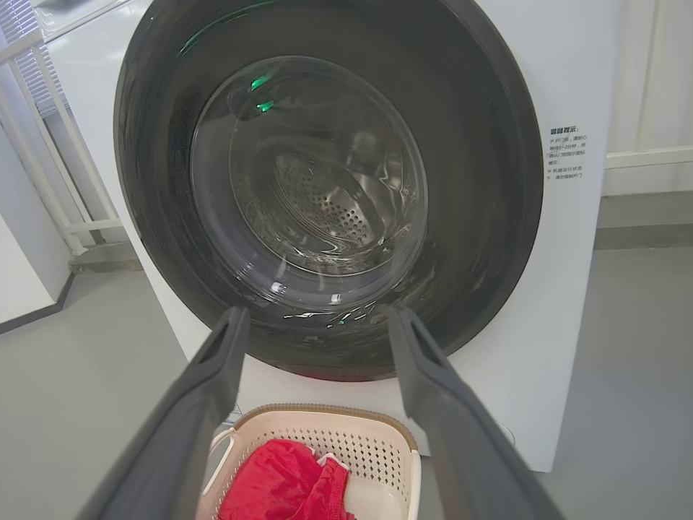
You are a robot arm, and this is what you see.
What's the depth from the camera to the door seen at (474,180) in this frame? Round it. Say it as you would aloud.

Thirty-one centimetres

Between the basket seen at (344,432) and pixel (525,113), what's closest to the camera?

Pixel (525,113)

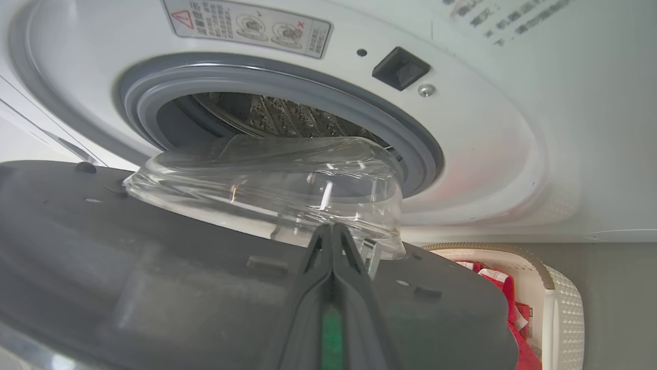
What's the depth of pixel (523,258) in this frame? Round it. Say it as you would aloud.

Thirty-five centimetres

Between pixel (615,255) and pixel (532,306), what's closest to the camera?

Pixel (615,255)

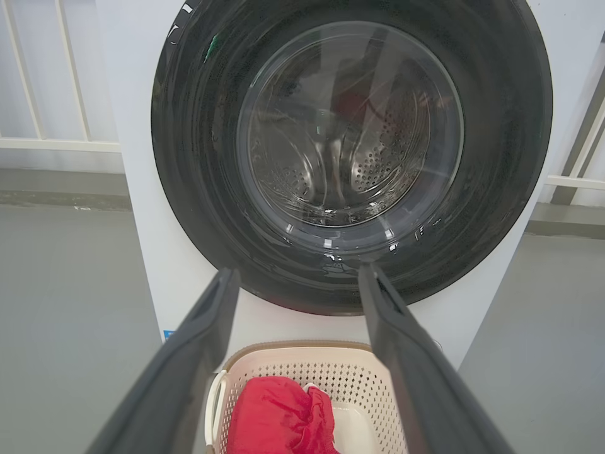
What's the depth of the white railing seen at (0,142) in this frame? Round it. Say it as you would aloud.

One hundred four centimetres

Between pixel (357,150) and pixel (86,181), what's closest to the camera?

Pixel (357,150)

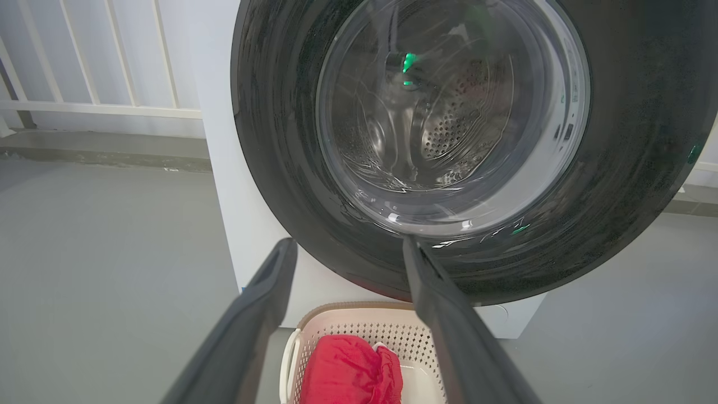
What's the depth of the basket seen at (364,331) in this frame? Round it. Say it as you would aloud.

Forty-nine centimetres

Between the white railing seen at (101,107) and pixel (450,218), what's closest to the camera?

Pixel (450,218)

